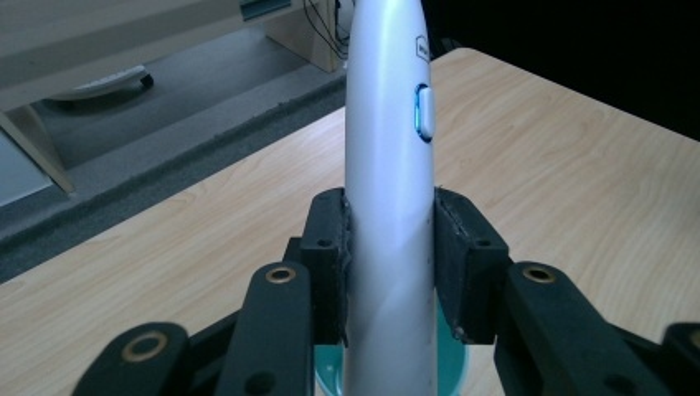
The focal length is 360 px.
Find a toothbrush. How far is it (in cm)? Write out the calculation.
Position in the image: (388, 183)
Edge pixels: (347, 198), (433, 198)
Apparent size = 433 - 347 = 86 px
True size ≈ 2.3 cm
Depth = focal length * true size / apparent size = 360 * 2.3 / 86 = 9.6 cm
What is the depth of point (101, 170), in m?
1.273
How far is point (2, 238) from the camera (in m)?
1.084
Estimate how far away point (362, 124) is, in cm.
9.4
